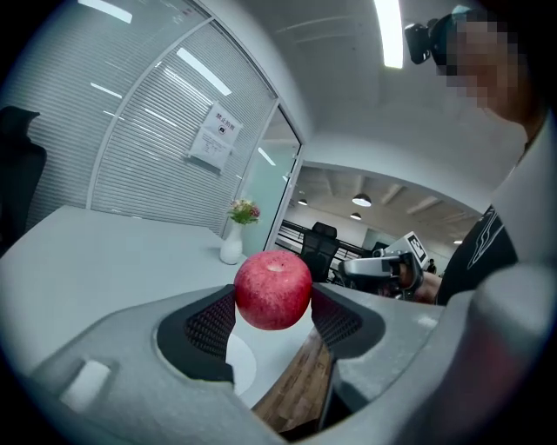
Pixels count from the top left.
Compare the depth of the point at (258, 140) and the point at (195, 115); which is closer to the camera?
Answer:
point at (195, 115)
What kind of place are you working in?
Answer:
An indoor office
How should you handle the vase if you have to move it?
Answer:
Grip it gently around its body and keep it upright so that the flowers don't fall out and it doesn't tip over.
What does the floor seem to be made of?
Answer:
It looks like wood, or a wood-effect covering.
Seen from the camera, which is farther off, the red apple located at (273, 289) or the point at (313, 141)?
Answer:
point at (313, 141)
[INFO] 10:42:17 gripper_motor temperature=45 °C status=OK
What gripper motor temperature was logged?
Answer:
45 °C
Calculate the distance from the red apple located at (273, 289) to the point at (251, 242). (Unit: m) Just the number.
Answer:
1.90
